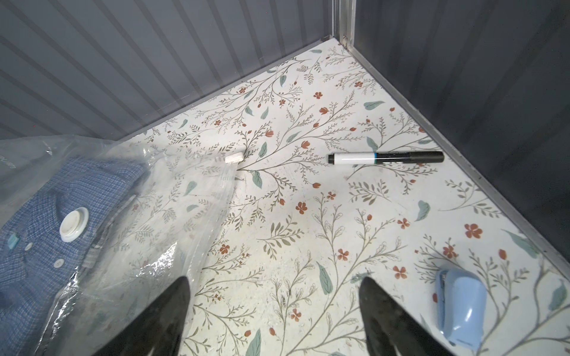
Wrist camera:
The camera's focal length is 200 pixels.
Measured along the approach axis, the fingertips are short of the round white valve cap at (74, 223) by 0.190 m.
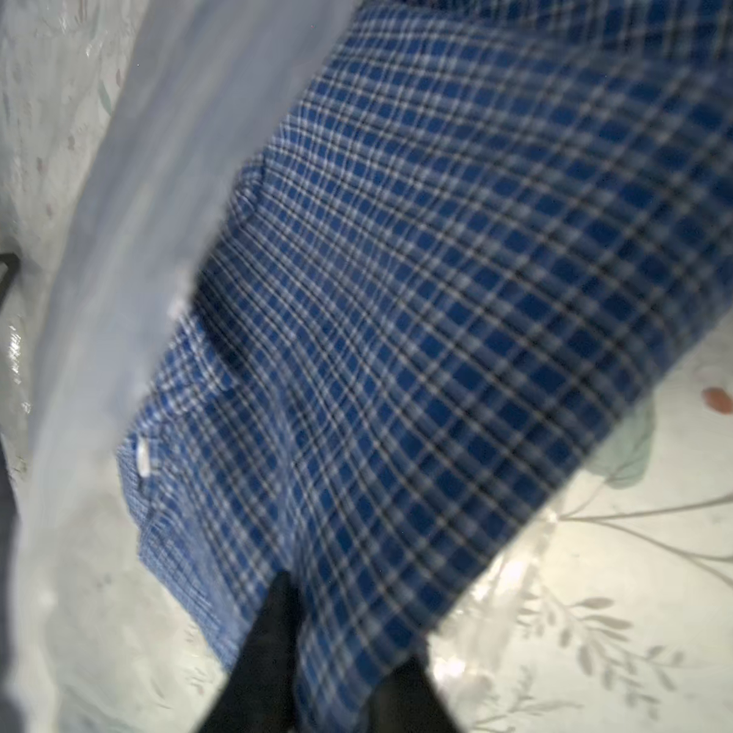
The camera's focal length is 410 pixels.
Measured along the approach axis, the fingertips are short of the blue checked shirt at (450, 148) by 0.045 m.
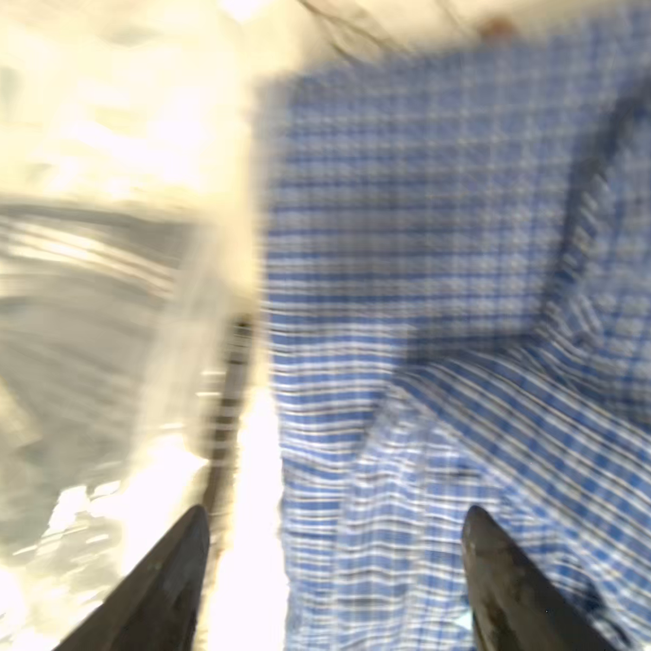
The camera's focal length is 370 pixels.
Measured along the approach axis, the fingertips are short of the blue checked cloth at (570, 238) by 0.052 m.
